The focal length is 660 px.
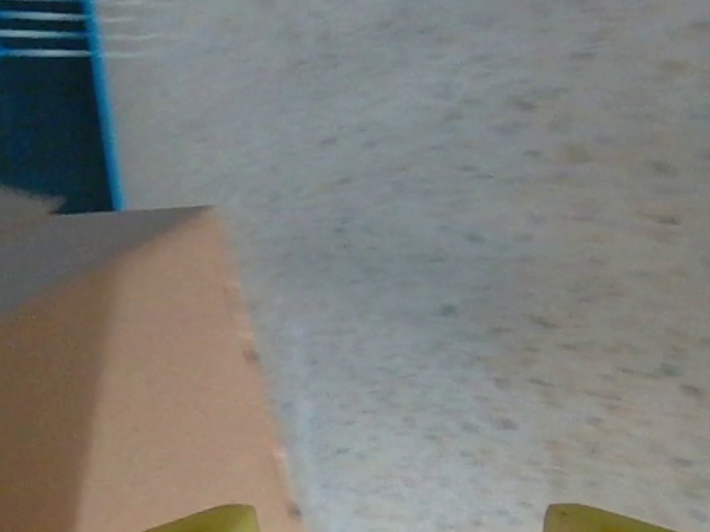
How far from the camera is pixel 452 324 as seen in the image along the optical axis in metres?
0.201

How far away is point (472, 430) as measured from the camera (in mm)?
199

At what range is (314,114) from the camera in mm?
264

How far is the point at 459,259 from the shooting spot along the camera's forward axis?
19.4 centimetres

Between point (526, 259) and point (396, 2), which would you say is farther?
point (396, 2)

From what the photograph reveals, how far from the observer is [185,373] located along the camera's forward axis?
0.130m

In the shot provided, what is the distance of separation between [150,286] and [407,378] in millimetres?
127

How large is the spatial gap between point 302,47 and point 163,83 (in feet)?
0.738

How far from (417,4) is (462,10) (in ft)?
0.074

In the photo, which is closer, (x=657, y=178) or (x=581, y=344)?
(x=657, y=178)

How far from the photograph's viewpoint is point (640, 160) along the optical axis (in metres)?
0.135

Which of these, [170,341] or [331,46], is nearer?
[170,341]

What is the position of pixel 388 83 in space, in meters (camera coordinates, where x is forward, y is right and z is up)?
(0.215, 0.011, 0.059)

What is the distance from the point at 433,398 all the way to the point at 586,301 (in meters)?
0.078

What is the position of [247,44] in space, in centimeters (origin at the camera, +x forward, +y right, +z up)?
(31.7, -5.0, 10.4)

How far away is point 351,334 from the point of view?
26.1 centimetres

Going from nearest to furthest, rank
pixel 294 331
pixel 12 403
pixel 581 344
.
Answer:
pixel 12 403 → pixel 581 344 → pixel 294 331

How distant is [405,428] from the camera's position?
23.5 cm

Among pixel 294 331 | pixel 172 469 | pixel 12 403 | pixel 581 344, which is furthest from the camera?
pixel 294 331

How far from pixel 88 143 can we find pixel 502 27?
0.655 m

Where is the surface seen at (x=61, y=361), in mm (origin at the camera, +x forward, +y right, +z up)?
(99, -43, -14)

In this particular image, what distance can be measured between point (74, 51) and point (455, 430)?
67.3 centimetres

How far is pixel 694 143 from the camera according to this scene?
124 mm
